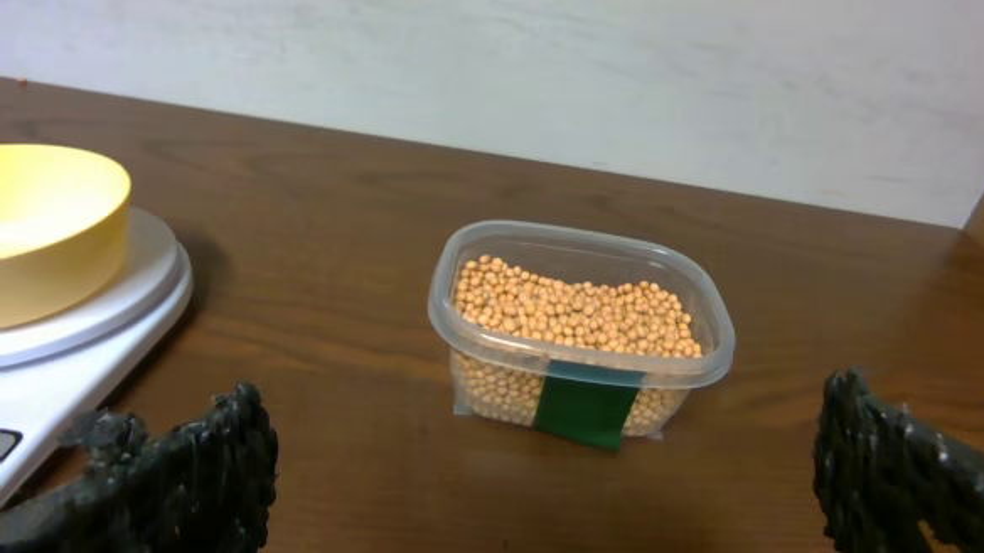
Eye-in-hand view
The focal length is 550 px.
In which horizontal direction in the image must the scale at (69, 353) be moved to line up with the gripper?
right
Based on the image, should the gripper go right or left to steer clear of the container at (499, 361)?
right
